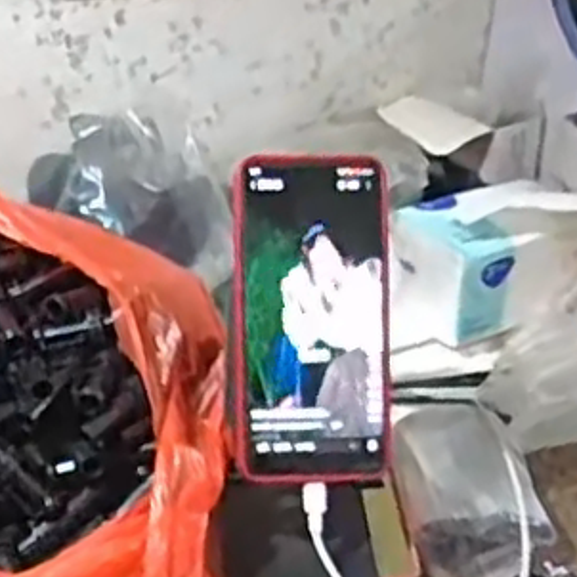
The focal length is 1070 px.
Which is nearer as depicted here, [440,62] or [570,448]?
[570,448]

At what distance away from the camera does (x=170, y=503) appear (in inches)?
19.63

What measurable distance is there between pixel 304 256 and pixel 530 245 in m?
0.30

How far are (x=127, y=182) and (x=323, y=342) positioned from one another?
0.27 meters

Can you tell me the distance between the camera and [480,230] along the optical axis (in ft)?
2.56

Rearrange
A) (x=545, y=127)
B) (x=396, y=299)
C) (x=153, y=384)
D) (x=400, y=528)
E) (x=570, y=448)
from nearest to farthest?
(x=153, y=384)
(x=400, y=528)
(x=570, y=448)
(x=396, y=299)
(x=545, y=127)

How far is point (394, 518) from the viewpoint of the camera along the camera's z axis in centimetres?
59.3

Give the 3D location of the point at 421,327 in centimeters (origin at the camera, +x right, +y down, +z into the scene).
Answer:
(10.0, 3.0, 81.5)

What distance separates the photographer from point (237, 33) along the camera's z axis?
86.2cm

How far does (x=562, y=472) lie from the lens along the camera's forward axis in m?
0.73

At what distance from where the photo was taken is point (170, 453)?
1.665ft

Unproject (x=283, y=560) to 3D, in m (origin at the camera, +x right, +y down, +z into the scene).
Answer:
(-0.002, 0.142, 0.551)

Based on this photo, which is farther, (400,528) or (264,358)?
(400,528)

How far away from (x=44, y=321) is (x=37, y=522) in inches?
4.16

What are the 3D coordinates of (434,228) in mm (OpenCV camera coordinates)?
(106, -44, 794)

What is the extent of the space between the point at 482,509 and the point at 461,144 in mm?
376

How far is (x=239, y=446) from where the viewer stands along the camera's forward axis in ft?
1.76

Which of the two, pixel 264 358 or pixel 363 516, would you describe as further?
pixel 363 516

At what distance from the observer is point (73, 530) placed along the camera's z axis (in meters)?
0.54

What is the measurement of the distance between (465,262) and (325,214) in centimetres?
24.7

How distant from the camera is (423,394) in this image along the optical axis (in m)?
0.78

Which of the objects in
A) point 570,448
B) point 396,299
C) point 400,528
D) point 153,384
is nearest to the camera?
point 153,384

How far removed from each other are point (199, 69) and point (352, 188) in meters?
0.35
